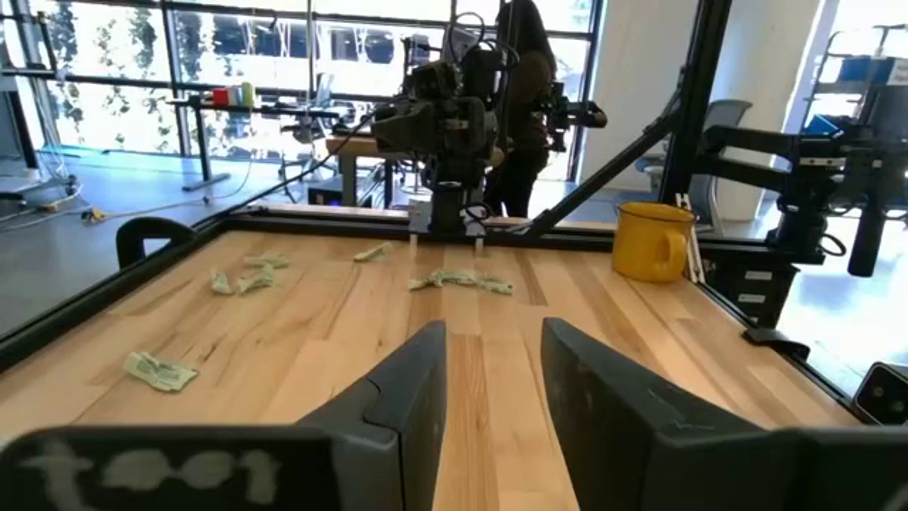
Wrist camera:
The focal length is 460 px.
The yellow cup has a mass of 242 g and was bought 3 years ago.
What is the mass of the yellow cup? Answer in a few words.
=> 242 g
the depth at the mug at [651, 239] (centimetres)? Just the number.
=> 63.4
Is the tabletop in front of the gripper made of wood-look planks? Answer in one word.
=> Yes
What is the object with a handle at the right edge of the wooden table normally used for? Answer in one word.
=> Drinking
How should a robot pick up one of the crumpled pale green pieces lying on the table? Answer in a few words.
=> Pinch it gently from above
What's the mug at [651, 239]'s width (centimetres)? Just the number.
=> 10.5
